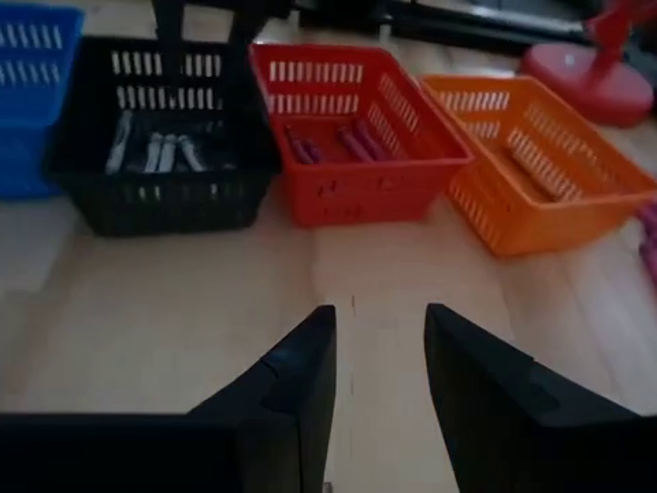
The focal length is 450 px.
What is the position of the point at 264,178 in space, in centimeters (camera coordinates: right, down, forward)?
(-3.3, -3.5, 22.8)

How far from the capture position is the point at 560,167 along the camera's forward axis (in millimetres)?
332

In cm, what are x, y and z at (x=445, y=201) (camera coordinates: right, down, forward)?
(8.5, -3.2, 31.8)

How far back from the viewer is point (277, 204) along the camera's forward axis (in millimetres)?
288

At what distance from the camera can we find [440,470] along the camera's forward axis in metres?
0.185

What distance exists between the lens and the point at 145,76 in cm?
31.4

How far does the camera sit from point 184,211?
0.774 feet

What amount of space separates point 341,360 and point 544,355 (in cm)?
11.2

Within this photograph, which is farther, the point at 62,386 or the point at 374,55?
the point at 374,55

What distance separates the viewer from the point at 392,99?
1.097 feet

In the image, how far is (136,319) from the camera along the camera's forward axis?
0.704 ft

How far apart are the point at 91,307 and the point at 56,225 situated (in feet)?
0.211

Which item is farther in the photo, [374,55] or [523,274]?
[374,55]

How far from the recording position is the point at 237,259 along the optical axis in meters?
0.251

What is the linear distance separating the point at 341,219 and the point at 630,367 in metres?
0.184

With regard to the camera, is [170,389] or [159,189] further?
[159,189]

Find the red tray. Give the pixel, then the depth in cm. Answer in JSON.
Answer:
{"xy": [348, 123], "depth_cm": 36.3}

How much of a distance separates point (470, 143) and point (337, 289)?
0.124m
